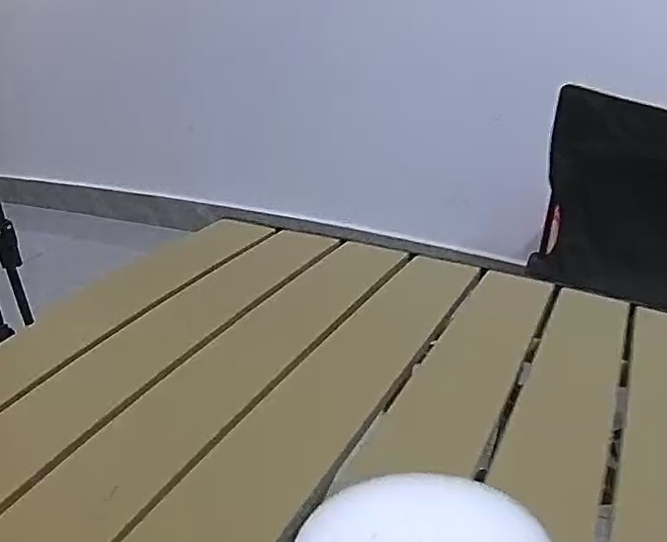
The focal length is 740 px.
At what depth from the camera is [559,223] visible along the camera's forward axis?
48.30 inches

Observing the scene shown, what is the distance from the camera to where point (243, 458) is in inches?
12.70

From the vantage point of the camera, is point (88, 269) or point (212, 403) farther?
point (88, 269)

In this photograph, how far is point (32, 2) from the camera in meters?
2.14

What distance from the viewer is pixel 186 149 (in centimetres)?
206.5

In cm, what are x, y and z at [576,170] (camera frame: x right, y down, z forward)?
(39.7, -17.7, 118.6)

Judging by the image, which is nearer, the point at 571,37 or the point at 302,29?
the point at 571,37

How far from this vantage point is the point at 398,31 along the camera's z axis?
1722mm

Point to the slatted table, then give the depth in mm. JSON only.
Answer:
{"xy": [31, 437], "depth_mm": 330}

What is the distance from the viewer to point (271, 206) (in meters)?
2.01

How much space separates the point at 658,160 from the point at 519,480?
0.96m

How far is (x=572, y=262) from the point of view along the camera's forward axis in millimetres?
1219

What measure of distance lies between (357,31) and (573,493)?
5.296 feet

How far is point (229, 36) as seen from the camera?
6.254 ft

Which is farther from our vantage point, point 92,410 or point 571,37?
point 571,37

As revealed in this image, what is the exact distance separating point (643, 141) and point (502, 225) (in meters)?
0.65

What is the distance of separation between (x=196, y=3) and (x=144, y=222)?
68.3 cm

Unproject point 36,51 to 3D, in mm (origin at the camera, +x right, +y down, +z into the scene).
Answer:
(-954, -739, 2185)
